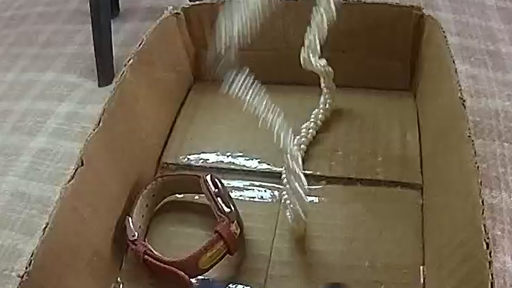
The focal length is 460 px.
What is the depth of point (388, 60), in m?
0.278
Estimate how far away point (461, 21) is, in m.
0.358
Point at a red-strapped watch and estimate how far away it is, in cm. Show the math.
Location: (186, 186)
Edges: (136, 254), (228, 193)
Apparent size = sqrt((228 - 136)^2 + (254 - 193)^2) = 110 px
True size: about 5.5 cm
Distance = focal length * true size / apparent size = 460 * 5.5 / 110 = 23.0 cm
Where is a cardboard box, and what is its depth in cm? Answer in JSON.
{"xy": [397, 230], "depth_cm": 22.8}
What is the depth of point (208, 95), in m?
0.306
